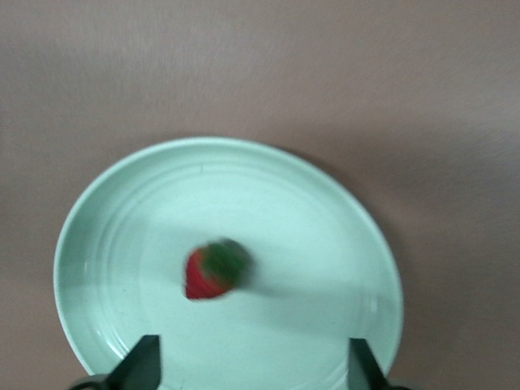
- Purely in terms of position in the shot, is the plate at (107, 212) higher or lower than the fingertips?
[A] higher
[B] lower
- A
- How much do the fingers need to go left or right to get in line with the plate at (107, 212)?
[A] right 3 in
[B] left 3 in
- B
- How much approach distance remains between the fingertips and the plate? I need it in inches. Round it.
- 2 in
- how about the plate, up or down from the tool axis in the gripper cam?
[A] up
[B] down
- A
